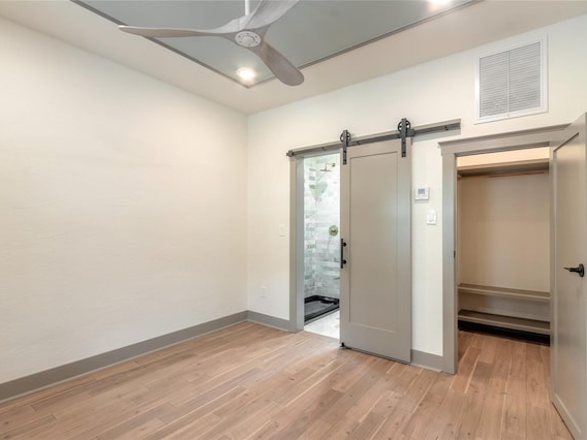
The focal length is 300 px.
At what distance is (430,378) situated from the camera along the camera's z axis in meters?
2.62

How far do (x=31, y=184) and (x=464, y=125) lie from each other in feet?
12.4

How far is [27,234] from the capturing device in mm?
2485

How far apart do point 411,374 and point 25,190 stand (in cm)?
368

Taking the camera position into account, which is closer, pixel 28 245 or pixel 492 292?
pixel 28 245

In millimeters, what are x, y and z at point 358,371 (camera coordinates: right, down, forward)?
(620, 1438, 2792)

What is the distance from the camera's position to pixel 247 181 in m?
4.38

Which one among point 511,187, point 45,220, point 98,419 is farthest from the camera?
point 511,187

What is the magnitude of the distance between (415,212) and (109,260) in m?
3.06

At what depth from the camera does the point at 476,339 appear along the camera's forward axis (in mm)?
3542

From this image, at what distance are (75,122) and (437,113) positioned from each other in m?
3.36

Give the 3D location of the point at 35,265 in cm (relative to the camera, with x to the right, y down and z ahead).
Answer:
(-212, 38, 252)

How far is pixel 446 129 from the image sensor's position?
8.96 ft

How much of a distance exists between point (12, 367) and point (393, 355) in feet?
10.8

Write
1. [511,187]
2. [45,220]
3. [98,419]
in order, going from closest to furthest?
[98,419], [45,220], [511,187]

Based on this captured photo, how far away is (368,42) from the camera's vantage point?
100 inches

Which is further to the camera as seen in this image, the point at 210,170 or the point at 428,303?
the point at 210,170

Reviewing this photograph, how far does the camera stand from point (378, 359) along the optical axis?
3.03m

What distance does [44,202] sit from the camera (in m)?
2.57

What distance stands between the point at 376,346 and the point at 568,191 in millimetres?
2172

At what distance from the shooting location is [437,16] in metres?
2.20

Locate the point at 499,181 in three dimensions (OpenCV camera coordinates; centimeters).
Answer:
(277, -52, 386)

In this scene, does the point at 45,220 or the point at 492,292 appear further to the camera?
the point at 492,292
